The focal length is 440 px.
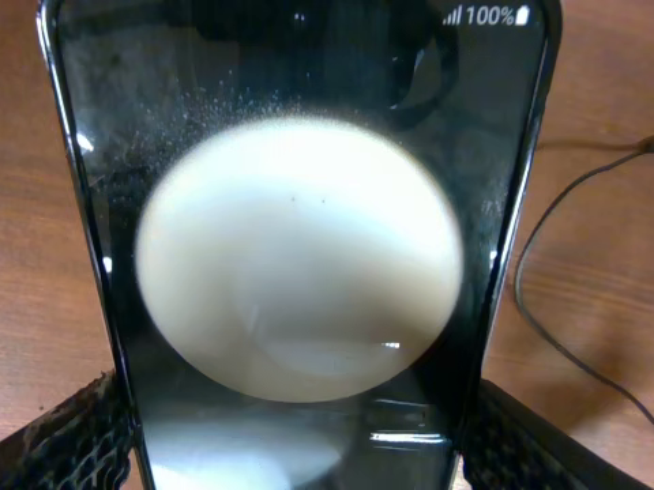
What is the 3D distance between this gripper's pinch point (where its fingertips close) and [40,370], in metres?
0.33

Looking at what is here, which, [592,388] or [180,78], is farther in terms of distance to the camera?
[592,388]

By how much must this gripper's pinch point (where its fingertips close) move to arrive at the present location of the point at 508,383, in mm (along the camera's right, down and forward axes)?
(178, 97, 331)

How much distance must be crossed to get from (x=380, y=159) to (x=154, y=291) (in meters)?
0.04

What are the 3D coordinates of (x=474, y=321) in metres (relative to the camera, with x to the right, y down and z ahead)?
(0.028, 0.014, 0.084)

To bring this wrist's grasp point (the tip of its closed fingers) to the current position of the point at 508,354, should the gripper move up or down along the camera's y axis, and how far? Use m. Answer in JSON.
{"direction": "down", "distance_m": 0.070}

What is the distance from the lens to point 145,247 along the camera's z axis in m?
0.07

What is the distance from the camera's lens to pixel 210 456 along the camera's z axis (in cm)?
9.3

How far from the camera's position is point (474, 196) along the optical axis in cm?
7.5

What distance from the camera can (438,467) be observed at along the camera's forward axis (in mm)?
100

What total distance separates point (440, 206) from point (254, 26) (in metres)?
0.04

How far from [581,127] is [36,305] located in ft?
1.68

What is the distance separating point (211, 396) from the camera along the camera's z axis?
0.284 feet

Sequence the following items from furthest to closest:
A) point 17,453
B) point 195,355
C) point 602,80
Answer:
point 602,80, point 195,355, point 17,453

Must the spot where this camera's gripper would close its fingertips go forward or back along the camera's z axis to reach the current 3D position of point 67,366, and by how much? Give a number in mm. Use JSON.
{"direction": "forward", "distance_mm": 243}

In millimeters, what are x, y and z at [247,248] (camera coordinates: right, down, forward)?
(-14, 1, 76)

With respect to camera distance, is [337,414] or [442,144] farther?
[337,414]

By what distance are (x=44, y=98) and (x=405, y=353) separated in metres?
0.37

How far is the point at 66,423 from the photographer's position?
0.07 meters

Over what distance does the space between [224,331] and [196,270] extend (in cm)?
1.3

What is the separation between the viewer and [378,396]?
0.09 meters

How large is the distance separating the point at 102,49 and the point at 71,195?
32.2 cm

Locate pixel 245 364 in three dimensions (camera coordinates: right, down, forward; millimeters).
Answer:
(-16, 23, 84)

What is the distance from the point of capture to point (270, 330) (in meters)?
0.08

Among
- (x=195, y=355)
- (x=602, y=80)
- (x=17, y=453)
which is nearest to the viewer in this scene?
(x=17, y=453)

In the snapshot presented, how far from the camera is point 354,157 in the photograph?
71 millimetres

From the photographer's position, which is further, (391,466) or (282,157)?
(391,466)
